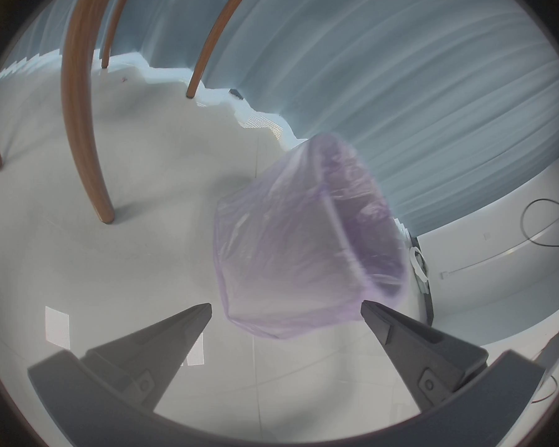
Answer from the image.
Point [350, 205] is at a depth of 274 mm.
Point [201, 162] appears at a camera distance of 343 mm.
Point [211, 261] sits 278 mm from the camera.
